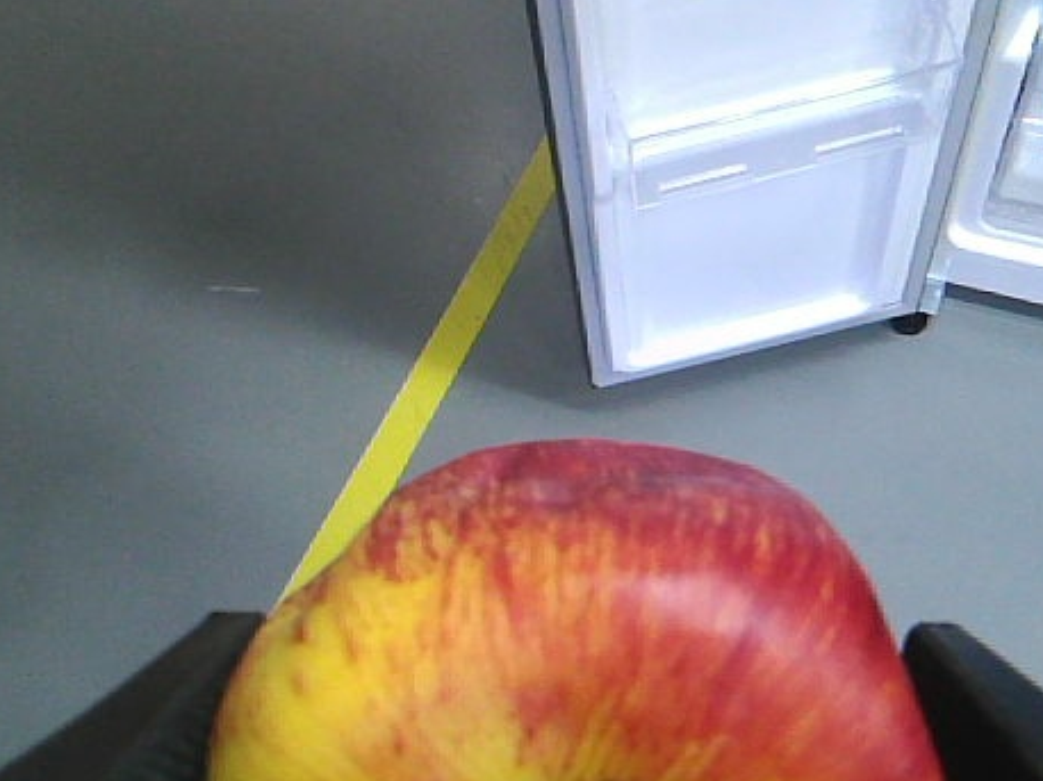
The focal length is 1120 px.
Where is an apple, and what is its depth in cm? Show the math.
Location: (581, 738)
Opposite edges: (217, 720), (923, 720)
Size in pixels = 923 - 217 = 706 px
True size ~ 6.2 cm
Depth = focal length * true size / size in pixels = 1120 * 6.2 / 706 = 9.8 cm
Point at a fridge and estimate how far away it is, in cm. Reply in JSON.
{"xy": [830, 114], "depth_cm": 95.6}
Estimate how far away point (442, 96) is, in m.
1.647
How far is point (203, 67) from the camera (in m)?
1.736
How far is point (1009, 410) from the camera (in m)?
1.277
